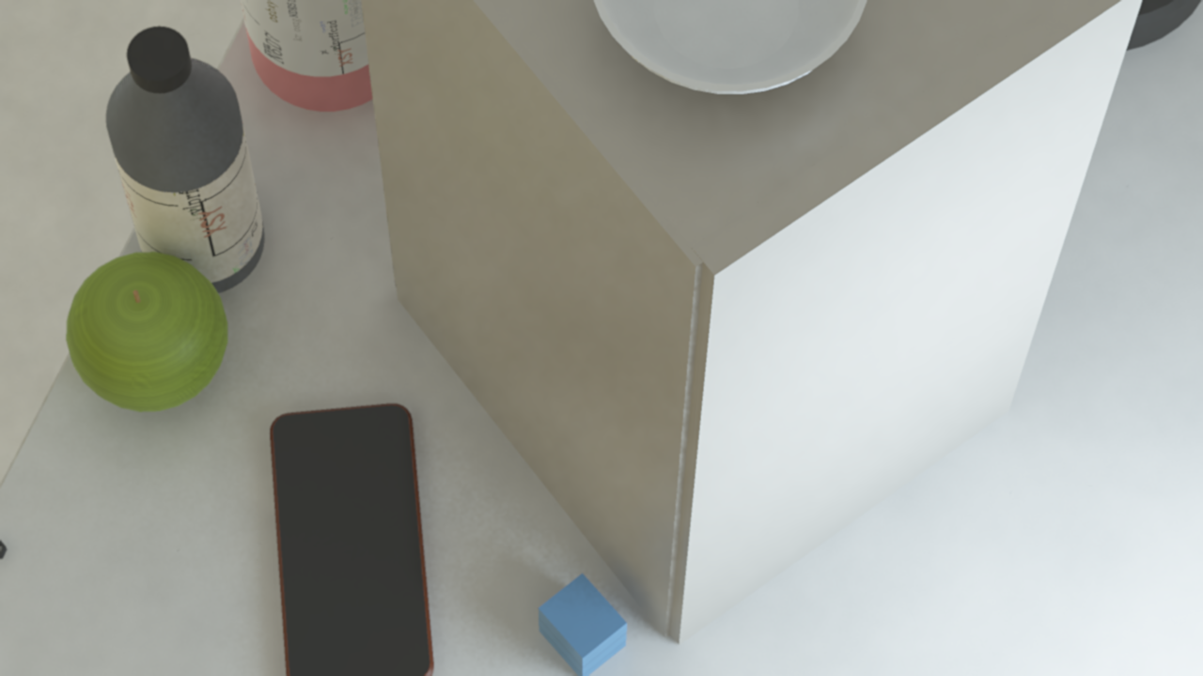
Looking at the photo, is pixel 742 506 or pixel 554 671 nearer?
pixel 742 506

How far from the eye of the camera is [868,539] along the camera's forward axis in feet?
5.40

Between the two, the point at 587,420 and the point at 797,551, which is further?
the point at 797,551

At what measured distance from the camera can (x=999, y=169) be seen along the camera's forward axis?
133.9cm

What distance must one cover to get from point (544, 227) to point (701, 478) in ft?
0.45

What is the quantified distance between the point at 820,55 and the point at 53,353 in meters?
1.23

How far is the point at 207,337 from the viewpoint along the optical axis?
1.62 meters

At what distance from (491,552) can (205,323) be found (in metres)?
0.19

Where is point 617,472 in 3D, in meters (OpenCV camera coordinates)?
(0.008, 0.064, 1.507)

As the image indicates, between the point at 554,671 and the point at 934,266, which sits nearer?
the point at 934,266

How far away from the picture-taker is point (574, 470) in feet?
5.18

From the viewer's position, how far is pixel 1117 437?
65.73 inches

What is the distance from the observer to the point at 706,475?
141.7 cm

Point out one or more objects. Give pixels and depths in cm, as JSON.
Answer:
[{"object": "bottle", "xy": [185, 160], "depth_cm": 156.4}]

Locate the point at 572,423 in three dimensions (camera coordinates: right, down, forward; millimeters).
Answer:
(-14, 41, 1528)

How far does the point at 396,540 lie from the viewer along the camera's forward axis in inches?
64.32

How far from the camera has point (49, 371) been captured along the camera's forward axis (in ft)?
7.67

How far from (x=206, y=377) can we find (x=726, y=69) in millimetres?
479
